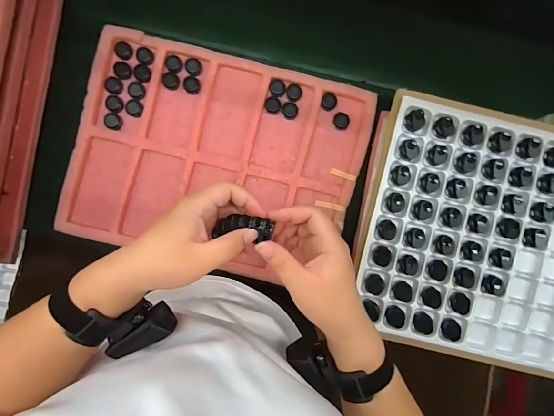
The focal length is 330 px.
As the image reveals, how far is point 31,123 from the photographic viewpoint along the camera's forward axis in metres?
0.586

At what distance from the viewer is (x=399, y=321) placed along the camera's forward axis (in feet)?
1.659

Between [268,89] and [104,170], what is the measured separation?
33.1 cm

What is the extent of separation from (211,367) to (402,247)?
0.353m

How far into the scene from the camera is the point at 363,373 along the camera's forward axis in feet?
1.017

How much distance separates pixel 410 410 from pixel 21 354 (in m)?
0.362

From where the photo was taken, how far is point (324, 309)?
0.965 ft

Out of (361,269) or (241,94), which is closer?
(361,269)

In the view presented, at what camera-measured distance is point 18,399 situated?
27.3cm

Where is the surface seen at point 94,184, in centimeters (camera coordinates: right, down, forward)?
(-33.1, -4.3, 60.3)

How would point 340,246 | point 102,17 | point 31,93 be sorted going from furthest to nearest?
point 102,17
point 31,93
point 340,246

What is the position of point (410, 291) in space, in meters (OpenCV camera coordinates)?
(0.204, 0.127, 0.508)

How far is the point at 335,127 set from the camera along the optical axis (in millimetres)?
607

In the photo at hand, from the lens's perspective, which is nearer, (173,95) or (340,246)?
(340,246)

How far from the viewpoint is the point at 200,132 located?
60.4cm

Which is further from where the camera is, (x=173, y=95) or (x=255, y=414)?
(x=173, y=95)

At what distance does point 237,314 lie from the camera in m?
0.392

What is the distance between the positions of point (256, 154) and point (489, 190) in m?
0.378

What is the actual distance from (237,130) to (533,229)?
1.633 ft

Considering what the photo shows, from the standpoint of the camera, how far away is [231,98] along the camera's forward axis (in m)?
0.600

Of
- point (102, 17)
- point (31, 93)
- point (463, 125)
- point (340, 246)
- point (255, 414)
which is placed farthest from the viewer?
point (102, 17)

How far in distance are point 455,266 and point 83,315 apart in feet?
1.609

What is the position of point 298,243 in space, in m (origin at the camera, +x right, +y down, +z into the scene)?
(0.023, 0.037, 0.351)
